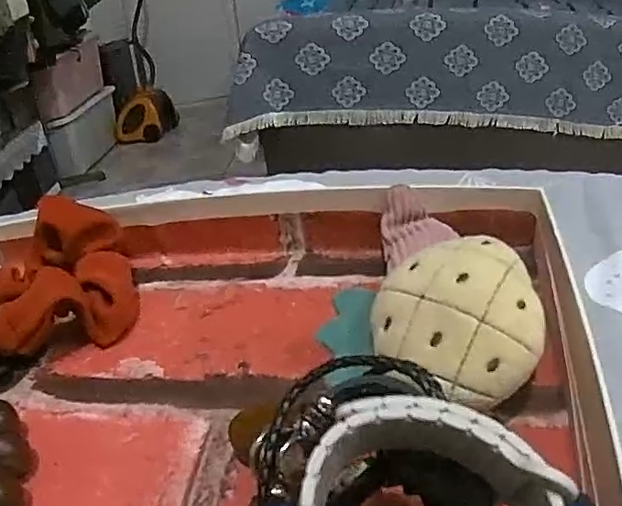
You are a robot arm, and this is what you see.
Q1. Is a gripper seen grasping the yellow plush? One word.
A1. No

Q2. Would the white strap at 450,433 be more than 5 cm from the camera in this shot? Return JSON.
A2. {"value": true}

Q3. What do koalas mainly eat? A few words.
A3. Eucalyptus leaves

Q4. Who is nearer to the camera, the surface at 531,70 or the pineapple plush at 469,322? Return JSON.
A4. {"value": "pineapple plush at 469,322"}

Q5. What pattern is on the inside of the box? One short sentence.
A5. The inside of the box has a red brick pattern.

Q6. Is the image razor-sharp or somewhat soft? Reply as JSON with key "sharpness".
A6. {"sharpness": "somewhat soft"}

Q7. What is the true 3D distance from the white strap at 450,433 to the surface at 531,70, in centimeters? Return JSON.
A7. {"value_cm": 138.7}

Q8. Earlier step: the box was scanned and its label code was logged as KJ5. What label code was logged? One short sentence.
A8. The logged label code was KJ5.

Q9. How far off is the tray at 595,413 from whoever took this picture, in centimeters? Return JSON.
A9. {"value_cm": 13.8}

